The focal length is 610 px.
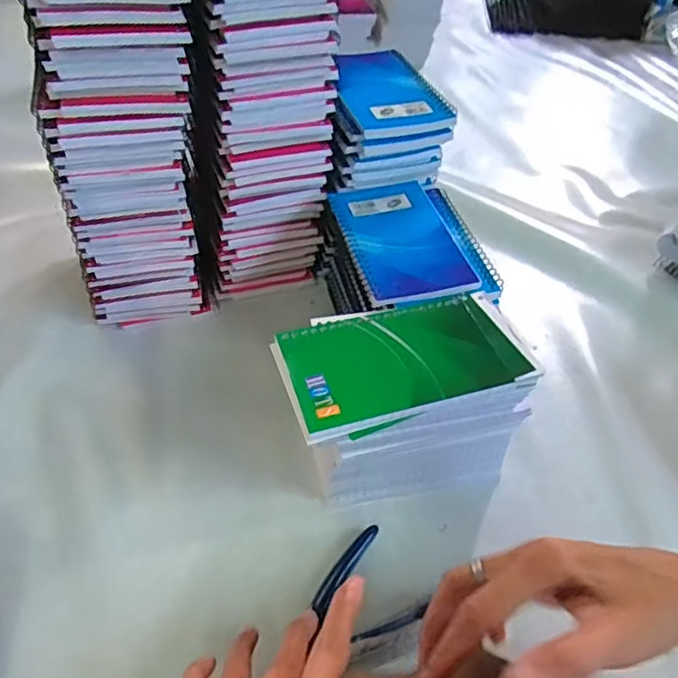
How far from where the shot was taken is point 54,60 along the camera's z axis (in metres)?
0.370

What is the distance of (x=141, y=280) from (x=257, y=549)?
0.823 feet

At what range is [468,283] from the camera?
439 mm

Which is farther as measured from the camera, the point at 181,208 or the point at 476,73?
the point at 476,73

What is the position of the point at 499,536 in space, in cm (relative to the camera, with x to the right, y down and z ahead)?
(11.3, 13.9, 43.0)

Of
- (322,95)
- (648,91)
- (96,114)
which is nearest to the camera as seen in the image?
(96,114)

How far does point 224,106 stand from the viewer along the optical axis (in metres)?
0.437

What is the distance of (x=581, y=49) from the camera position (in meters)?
1.026

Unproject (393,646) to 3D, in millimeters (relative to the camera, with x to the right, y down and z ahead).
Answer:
(32, 183, 363)

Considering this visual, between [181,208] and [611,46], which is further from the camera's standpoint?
[611,46]

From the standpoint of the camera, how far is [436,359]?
14.82 inches

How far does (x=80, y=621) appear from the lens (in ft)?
1.211

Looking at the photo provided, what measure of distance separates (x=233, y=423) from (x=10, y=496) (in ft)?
0.531

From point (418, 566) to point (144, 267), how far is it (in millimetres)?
325

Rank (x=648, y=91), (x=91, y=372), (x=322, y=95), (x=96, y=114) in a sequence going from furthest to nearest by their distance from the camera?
(x=648, y=91)
(x=91, y=372)
(x=322, y=95)
(x=96, y=114)

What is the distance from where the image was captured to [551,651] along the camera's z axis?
0.251m

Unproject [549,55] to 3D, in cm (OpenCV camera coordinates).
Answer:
(35.0, -47.2, 101.1)

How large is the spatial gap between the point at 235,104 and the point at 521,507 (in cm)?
35.7

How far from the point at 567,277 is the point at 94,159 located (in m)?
0.480

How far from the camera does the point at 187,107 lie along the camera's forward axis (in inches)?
16.48

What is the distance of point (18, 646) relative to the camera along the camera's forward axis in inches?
14.00

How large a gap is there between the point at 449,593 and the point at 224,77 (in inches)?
14.20

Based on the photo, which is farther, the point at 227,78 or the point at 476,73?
the point at 476,73
